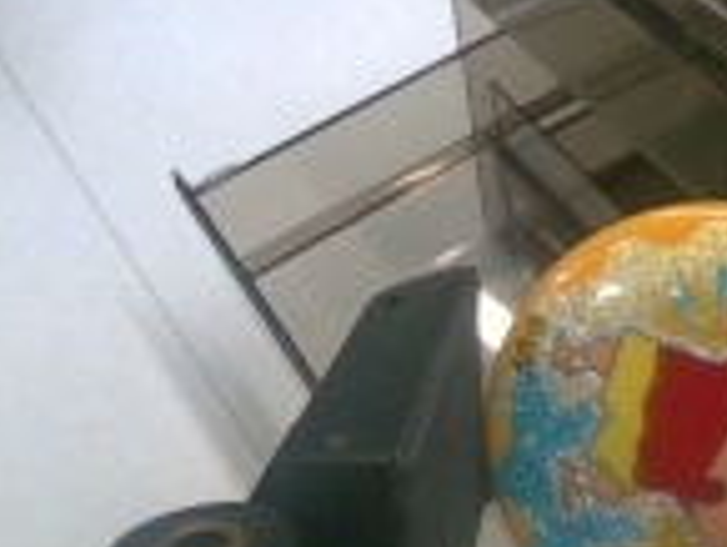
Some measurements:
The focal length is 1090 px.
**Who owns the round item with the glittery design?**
The photo can't tell that.

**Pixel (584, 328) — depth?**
88 mm

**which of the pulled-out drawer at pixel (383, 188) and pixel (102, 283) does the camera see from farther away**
pixel (102, 283)

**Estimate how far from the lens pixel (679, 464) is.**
84 mm

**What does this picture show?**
A close-up view shows a see-through smoky drawer pulled out over a white surface, with a dark gripper part and a round, glittery cartoon-decorated item in front.

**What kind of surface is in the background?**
A plain white surface with a thin dark line.

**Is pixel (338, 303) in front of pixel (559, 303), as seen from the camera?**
nope

